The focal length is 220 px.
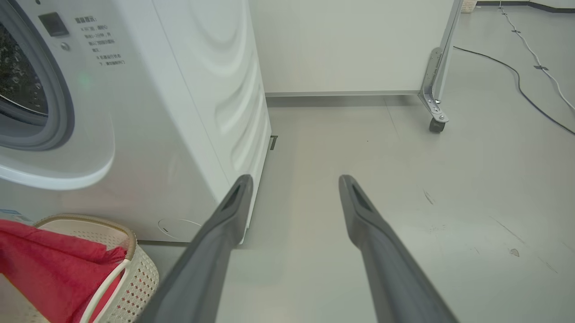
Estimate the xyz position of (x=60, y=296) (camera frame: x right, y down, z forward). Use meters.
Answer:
(-0.351, 0.193, 0.328)

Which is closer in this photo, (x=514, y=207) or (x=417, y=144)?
(x=514, y=207)

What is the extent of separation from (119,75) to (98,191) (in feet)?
0.804

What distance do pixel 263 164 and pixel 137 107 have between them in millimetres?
440

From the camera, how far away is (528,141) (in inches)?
26.50

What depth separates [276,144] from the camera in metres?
0.770

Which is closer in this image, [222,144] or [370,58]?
[222,144]

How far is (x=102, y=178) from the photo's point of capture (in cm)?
34.6

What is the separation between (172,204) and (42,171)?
9.39 inches

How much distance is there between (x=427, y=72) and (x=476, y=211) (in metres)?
0.496

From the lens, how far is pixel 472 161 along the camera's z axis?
2.078 ft

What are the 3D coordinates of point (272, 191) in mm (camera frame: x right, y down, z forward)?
(-35, 47, 623)

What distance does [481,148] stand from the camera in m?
0.670

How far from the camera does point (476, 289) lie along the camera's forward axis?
1.314ft

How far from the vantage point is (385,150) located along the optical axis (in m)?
0.704

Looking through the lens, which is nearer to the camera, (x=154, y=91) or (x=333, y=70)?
(x=154, y=91)

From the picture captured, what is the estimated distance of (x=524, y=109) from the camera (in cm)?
80.0
